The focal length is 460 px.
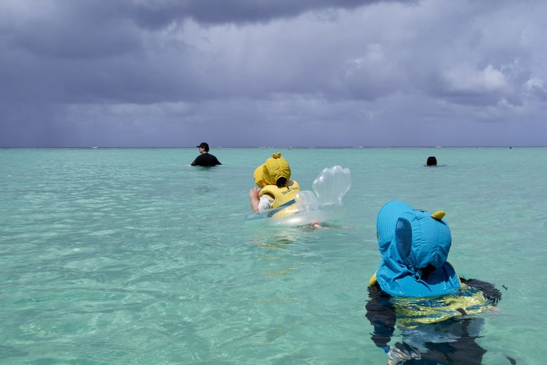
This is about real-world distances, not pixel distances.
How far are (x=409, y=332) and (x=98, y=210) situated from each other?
1069cm

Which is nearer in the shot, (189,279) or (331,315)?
(331,315)

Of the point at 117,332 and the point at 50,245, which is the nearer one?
the point at 117,332

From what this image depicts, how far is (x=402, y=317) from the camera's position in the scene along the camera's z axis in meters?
3.82

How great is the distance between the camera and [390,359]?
142 inches

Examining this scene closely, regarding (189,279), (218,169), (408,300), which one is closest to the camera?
(408,300)

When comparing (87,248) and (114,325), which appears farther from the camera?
(87,248)

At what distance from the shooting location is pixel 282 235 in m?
8.94

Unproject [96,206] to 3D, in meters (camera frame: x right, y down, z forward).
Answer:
(-5.08, 0.70, 13.49)

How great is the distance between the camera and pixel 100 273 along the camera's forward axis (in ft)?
21.5

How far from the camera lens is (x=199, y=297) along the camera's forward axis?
18.0 ft

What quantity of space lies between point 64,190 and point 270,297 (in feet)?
48.3

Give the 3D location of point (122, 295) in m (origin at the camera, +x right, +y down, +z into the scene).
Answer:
(-1.80, 1.35, 5.58)

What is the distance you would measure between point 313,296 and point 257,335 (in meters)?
1.25

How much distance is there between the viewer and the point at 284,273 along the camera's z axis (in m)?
6.39

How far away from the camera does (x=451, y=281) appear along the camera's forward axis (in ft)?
12.5

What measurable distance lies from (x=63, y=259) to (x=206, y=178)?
52.4 feet

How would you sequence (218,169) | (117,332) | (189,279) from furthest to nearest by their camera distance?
(218,169)
(189,279)
(117,332)

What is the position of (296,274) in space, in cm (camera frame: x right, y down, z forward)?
(32, 127, 632)

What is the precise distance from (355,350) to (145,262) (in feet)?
13.7

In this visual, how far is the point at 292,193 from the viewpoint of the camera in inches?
380

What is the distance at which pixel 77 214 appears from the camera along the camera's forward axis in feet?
39.6

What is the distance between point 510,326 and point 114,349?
3.75 m
